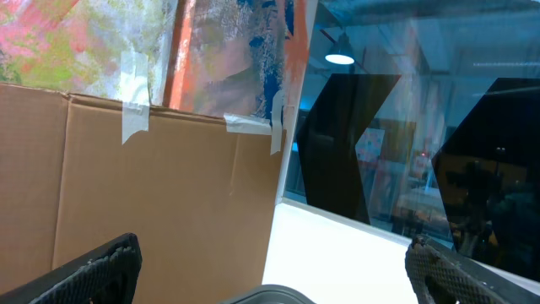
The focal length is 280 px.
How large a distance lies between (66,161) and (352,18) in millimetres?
818

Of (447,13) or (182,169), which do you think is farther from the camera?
(447,13)

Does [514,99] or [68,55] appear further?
[514,99]

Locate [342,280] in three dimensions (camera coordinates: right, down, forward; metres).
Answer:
(0.204, 0.368, 0.783)

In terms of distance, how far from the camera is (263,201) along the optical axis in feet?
2.835

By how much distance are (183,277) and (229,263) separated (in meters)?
0.158

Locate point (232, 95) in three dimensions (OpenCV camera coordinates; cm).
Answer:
(-9.9, -14.1, 68.4)

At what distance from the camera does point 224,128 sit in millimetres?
679

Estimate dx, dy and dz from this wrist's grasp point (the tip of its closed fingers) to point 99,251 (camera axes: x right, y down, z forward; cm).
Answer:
(-5.0, -0.5, -1.6)

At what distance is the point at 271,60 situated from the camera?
2.540ft

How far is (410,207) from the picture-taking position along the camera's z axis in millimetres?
722

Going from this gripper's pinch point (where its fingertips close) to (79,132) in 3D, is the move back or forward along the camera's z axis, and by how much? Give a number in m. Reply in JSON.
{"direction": "forward", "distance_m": 0.340}

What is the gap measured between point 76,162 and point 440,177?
2.567ft

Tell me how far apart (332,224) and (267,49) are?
537mm

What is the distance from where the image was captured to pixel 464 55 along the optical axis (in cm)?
66.6

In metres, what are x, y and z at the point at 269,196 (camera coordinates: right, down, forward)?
(-0.008, 0.141, 0.884)

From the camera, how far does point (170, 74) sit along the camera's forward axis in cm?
54.7

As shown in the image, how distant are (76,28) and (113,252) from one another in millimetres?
471

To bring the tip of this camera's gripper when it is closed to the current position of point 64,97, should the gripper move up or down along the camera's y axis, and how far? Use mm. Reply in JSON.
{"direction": "up", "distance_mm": 117}

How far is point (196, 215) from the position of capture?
2.160 ft

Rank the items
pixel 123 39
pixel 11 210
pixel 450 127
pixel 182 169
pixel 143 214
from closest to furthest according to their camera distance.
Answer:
pixel 11 210
pixel 123 39
pixel 143 214
pixel 182 169
pixel 450 127

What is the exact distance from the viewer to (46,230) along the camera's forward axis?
42.6cm

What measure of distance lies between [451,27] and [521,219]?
47.8cm

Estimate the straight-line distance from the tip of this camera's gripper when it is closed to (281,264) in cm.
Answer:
88.8

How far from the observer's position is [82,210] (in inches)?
18.10

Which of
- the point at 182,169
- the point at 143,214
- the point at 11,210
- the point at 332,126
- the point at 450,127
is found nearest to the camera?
the point at 11,210

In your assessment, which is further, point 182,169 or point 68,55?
point 182,169
